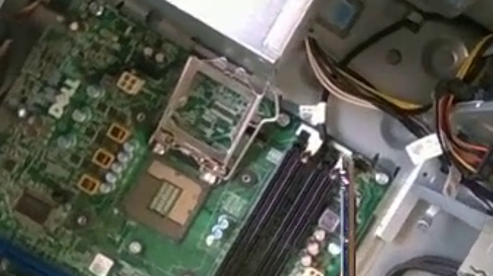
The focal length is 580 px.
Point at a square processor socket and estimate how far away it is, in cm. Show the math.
Pixel: (164, 202)
Edges: (135, 183), (193, 215)
Span in pixels = √((193 - 135)² + (215 - 183)²) = 66 px
Physical span ≈ 4.1 cm
Distance = focal length × physical span / span in pixels = 580 × 4.1 / 66 = 36.0 cm
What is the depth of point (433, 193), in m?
0.320
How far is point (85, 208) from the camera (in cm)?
36.3
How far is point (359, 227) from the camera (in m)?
0.371
